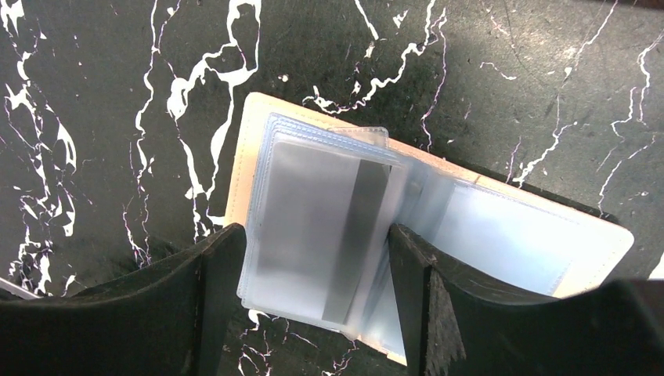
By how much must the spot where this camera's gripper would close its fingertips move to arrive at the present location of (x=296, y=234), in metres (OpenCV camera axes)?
(-0.008, 0.002, 0.003)

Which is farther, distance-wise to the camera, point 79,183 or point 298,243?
point 79,183

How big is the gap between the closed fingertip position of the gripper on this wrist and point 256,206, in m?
0.029

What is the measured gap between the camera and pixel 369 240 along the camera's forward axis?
5.92 inches

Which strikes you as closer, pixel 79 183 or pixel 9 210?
pixel 79 183

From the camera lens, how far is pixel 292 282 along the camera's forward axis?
163mm

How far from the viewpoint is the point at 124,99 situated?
174 mm

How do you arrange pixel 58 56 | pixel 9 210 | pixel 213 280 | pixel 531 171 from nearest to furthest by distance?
pixel 213 280 → pixel 531 171 → pixel 58 56 → pixel 9 210

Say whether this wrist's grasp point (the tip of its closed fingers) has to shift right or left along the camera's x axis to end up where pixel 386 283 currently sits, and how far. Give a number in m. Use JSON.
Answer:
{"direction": "right", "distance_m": 0.033}

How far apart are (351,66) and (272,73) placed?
0.035 metres

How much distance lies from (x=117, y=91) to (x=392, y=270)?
0.164 meters

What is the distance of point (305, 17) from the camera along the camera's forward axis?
0.443 ft

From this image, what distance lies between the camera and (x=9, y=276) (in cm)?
26.3

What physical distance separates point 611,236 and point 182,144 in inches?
7.59

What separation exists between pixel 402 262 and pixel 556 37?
9.3cm

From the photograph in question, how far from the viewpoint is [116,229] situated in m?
0.209

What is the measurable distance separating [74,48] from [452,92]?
0.187m

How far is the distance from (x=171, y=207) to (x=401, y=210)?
0.419 feet

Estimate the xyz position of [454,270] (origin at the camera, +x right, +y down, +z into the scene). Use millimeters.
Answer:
(32, 21, 89)

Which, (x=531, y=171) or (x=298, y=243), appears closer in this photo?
(x=531, y=171)

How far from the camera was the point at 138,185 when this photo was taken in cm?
19.1

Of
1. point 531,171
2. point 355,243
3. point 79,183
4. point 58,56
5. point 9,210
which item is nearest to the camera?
point 531,171

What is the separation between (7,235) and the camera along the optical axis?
0.245m

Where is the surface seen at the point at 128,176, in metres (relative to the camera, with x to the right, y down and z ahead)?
(-0.116, -0.008, 0.191)

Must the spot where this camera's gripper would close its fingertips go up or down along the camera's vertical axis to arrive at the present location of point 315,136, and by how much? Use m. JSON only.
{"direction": "up", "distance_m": 0.040}

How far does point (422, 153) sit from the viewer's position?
0.452 feet

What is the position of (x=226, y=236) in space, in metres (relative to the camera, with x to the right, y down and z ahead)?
(-0.039, 0.017, 0.125)
